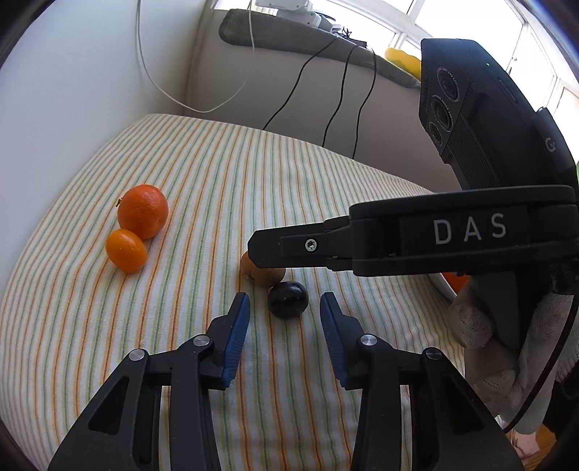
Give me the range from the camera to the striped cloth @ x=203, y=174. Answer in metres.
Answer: 0.188 metres or so.
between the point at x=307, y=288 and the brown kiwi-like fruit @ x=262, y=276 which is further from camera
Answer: It would be the point at x=307, y=288.
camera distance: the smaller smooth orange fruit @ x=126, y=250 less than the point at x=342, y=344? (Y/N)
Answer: N
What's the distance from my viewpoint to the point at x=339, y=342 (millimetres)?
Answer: Depth: 81 millimetres.
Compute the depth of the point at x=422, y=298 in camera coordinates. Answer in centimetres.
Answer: I'd say 17.6 centimetres.
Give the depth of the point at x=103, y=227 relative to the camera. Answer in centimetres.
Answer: Around 12.1 centimetres.
